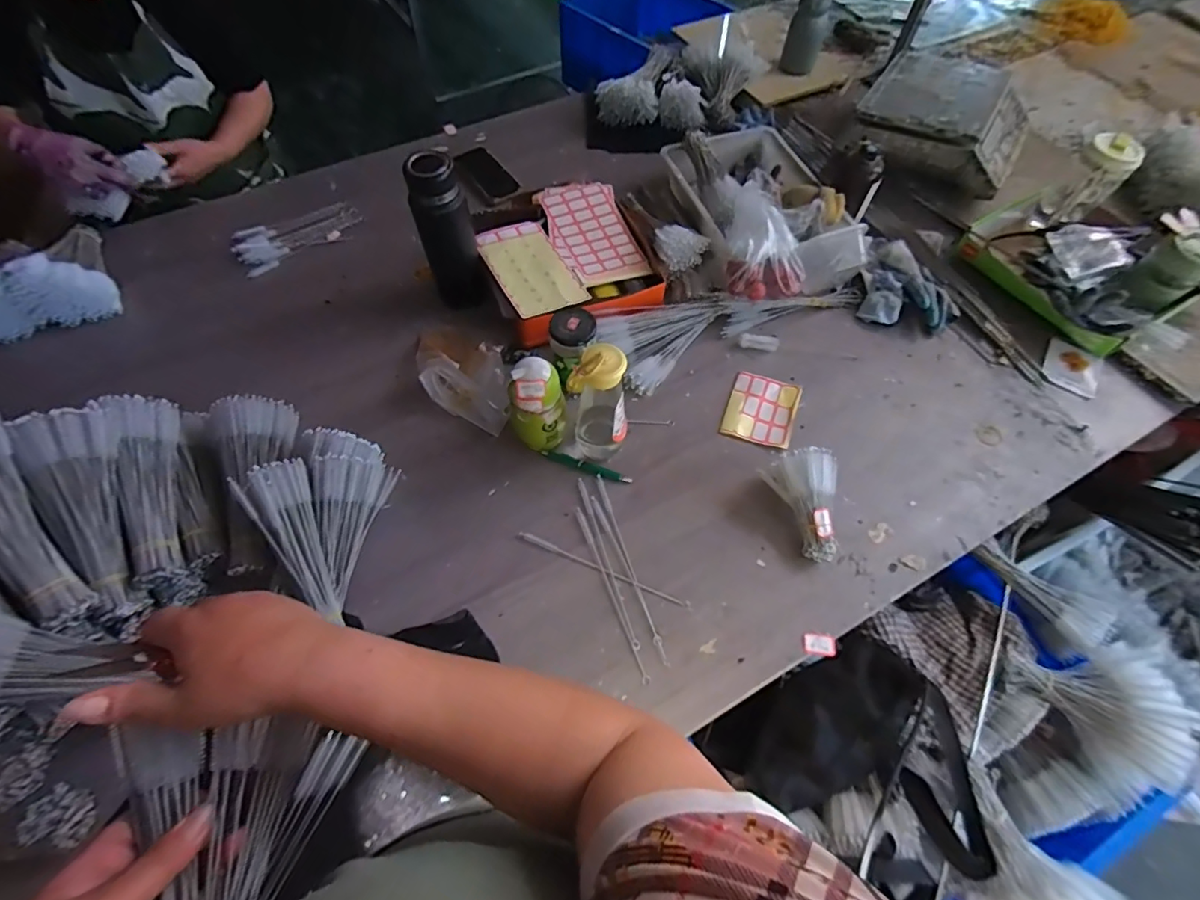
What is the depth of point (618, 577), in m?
0.681
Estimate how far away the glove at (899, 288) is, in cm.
89.6
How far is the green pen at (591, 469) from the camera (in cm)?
75.3
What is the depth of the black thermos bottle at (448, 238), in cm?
79.8
